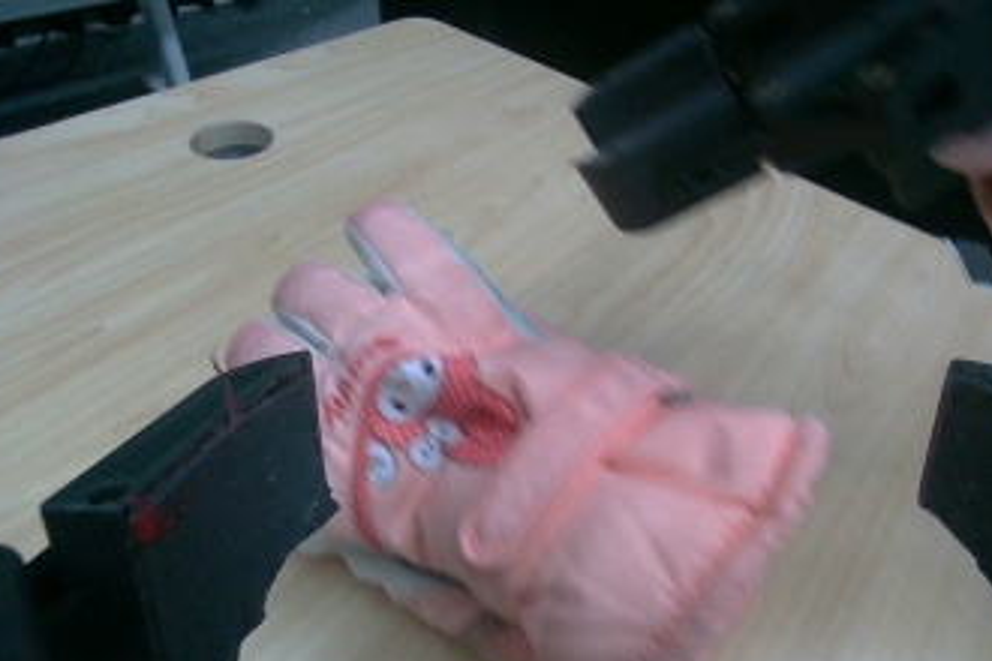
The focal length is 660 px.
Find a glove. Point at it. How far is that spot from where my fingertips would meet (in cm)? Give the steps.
Where the fingertips would meet: pixel (617, 404), depth ≈ 11.4 cm
Glove: pixel (527, 464), depth ≈ 16.6 cm
Forward = object depth - fingertip depth = 16.6 - 11.4 = 5.2 cm
Right of the fingertips ≈ -1.8 cm
Down from the fingertips ≈ 1.9 cm
Distance = √(forward² + right² + down²) = √(5.2² + (-1.8)² + 1.9²) = 5.8 cm
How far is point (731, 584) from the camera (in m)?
0.145
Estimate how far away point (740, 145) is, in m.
0.149
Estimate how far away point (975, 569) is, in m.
0.261
